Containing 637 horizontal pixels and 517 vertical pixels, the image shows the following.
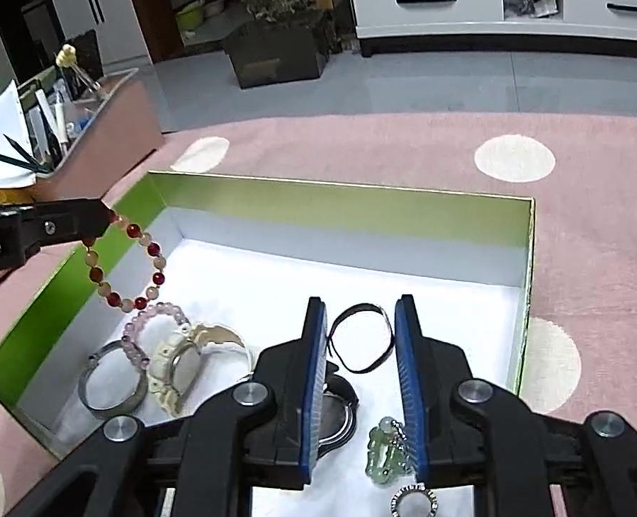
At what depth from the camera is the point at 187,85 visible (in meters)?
1.990

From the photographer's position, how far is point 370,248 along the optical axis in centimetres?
27.9

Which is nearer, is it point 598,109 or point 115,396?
point 115,396

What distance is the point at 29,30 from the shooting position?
2.934 meters

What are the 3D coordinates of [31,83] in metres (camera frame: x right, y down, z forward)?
(-0.450, -0.244, 0.523)

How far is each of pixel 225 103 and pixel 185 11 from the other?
5.411ft

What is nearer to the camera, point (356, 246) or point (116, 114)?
point (356, 246)

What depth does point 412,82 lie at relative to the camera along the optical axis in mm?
1469

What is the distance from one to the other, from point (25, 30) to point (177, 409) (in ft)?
13.961

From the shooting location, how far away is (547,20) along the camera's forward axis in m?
1.321

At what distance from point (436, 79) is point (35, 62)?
144.33 inches

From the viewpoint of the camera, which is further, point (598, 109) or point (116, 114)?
point (598, 109)

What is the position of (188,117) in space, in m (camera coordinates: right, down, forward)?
(-0.546, -0.565, 1.680)

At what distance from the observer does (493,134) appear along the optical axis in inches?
14.80

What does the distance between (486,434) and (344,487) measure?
6.20 inches

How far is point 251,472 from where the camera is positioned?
70 mm

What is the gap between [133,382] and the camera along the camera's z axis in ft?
0.891
